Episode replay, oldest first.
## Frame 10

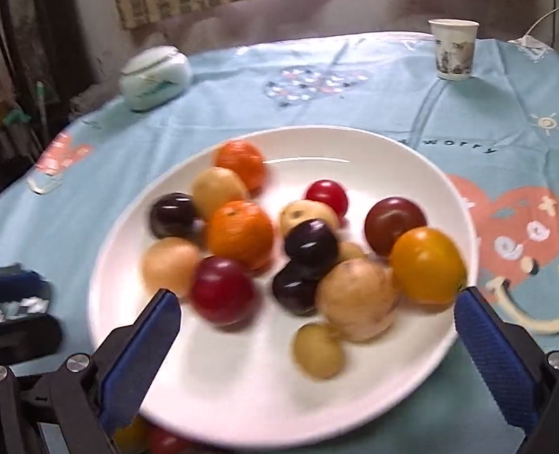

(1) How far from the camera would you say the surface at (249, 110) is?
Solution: 0.431 m
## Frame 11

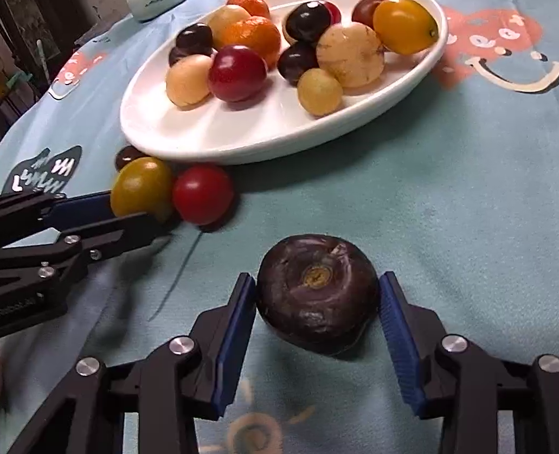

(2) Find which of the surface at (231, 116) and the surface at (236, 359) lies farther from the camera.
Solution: The surface at (231, 116)
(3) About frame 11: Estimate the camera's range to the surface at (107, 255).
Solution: 0.146 m
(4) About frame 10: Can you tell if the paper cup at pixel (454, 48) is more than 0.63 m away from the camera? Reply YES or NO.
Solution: NO
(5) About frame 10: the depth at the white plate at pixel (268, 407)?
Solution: 0.155 m
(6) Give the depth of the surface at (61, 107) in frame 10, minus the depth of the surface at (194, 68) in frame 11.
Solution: 1.125 m
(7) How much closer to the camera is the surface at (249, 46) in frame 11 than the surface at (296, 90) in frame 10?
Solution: 0.234 m
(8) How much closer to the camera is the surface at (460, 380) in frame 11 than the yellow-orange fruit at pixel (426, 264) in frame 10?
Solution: 0.085 m
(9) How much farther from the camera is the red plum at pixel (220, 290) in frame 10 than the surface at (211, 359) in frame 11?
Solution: 0.097 m
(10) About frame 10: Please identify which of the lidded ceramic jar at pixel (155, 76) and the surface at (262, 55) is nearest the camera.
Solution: The lidded ceramic jar at pixel (155, 76)
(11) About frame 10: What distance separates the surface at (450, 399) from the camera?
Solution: 0.137 m
